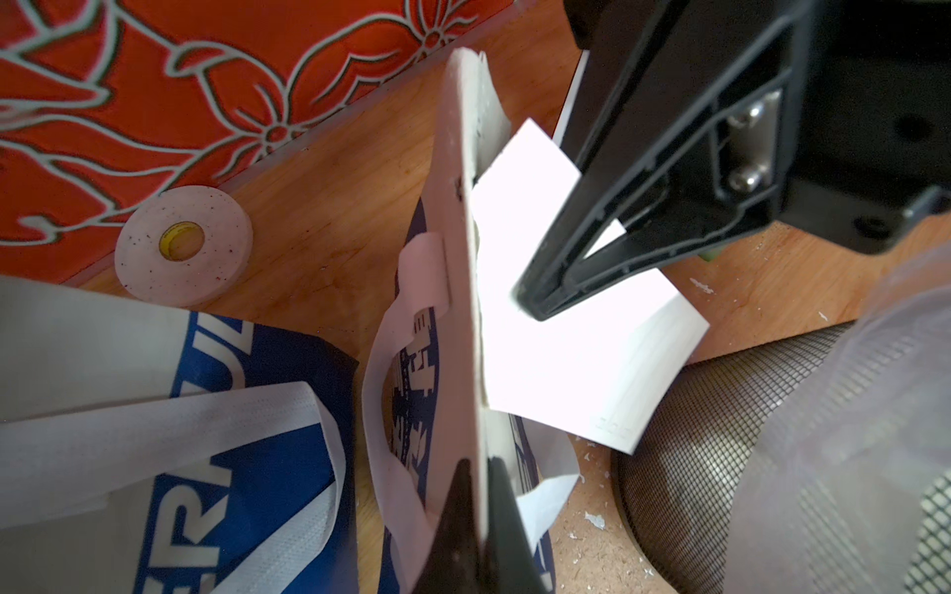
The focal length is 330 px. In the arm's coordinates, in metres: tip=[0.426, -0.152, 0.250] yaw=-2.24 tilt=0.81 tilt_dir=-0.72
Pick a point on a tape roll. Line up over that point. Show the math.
Tape roll: pixel (173, 269)
Going straight down, the gripper lands at: (468, 432)
Error right in the picture: about -0.290 m
Error up in the picture: about 0.141 m
Picture right, in the arm's axes = (cos(yaw), sin(yaw)) = (cos(-2.24), sin(-2.24)) = (-0.620, -0.784)
Picture up, in the arm's axes = (-sin(yaw), cos(yaw)) = (0.784, -0.620)
Move = error right * picture right + error up * picture up = -0.290 * (-0.620, -0.784) + 0.141 * (0.784, -0.620) = (0.290, 0.140) m
Target = tip + move = (0.426, -0.152) + (0.290, 0.140) = (0.716, -0.012) m
Length of the move = sqrt(0.290^2 + 0.140^2) = 0.322 m
Lined up before moving (within 0.02 m)? 0.322 >= 0.02, so no
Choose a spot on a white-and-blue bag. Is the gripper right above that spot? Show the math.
White-and-blue bag: pixel (176, 427)
Going straight down, the gripper lands at: (468, 432)
Error right in the picture: about -0.116 m
Error up in the picture: about 0.011 m
Picture right, in the arm's axes = (cos(yaw), sin(yaw)) = (cos(-2.24), sin(-2.24)) = (-0.620, -0.784)
Picture up, in the arm's axes = (-sin(yaw), cos(yaw)) = (0.784, -0.620)
Move = error right * picture right + error up * picture up = -0.116 * (-0.620, -0.784) + 0.011 * (0.784, -0.620) = (0.081, 0.084) m
Target = tip + move = (0.426, -0.152) + (0.081, 0.084) = (0.507, -0.068) m
Length of the move = sqrt(0.081^2 + 0.084^2) = 0.117 m
Lined up (within 0.02 m)? 0.117 >= 0.02, so no
